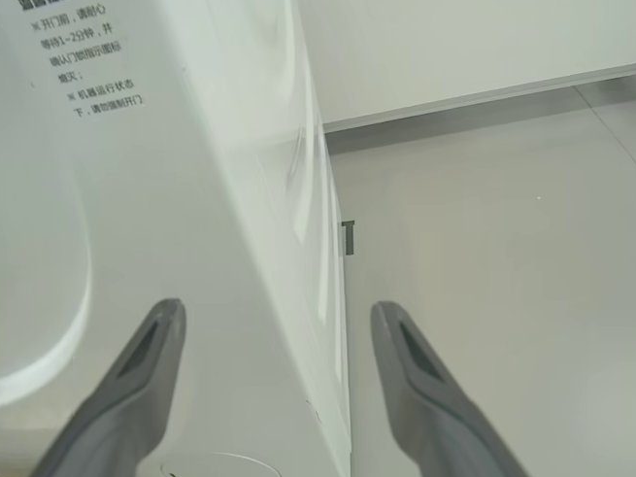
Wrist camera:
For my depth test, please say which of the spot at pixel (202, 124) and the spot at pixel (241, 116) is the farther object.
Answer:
spot at pixel (241, 116)
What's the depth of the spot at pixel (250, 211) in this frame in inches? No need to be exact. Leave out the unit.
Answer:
9
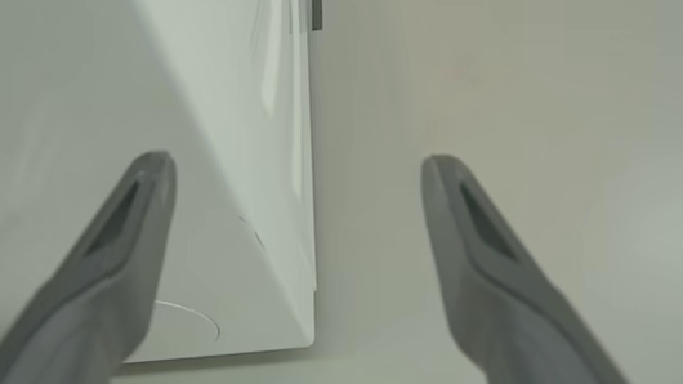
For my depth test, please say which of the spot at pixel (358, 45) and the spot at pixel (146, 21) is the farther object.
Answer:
spot at pixel (358, 45)
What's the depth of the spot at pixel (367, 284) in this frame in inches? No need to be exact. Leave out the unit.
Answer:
19
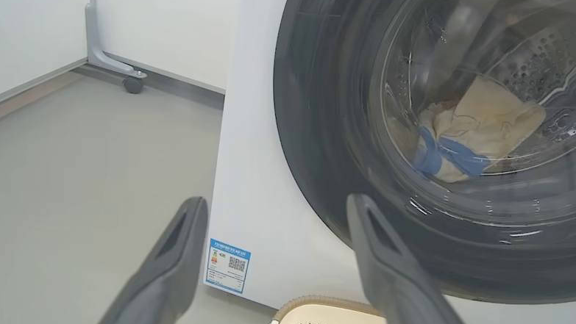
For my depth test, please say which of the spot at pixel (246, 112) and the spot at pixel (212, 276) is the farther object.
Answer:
spot at pixel (212, 276)
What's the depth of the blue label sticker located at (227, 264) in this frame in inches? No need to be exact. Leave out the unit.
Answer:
19
